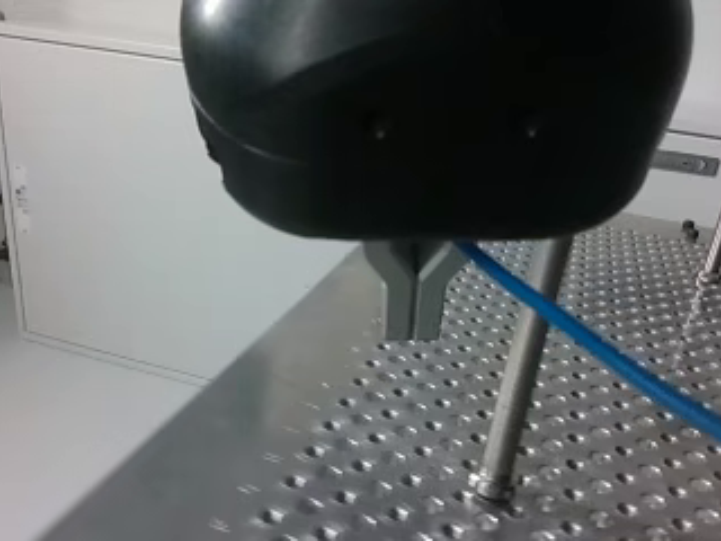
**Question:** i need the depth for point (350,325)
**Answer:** 38.1 cm.

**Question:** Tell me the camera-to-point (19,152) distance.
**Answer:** 145.7 cm.

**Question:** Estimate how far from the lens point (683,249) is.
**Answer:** 58.3 cm.

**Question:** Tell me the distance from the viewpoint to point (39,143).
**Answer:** 143.0 cm.

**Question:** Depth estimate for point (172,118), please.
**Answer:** 130.7 cm.

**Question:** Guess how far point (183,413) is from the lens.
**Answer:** 28.6 cm.

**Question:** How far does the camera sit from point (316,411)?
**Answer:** 29.7 cm.

